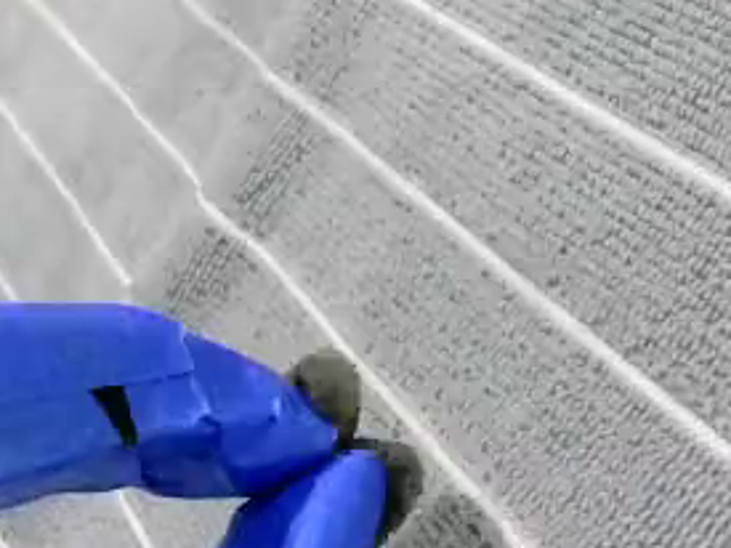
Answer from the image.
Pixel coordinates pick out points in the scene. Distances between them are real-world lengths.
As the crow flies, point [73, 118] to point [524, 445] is 17.9cm.
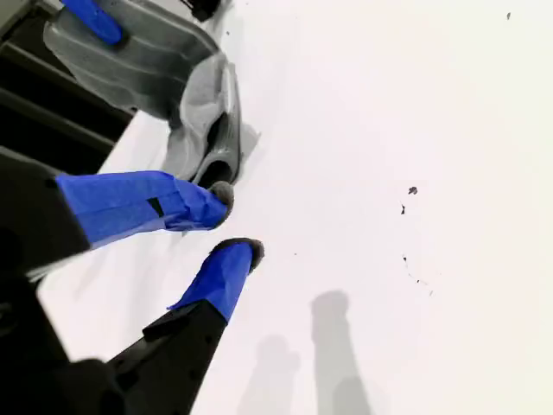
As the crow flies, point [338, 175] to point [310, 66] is 10.1cm.
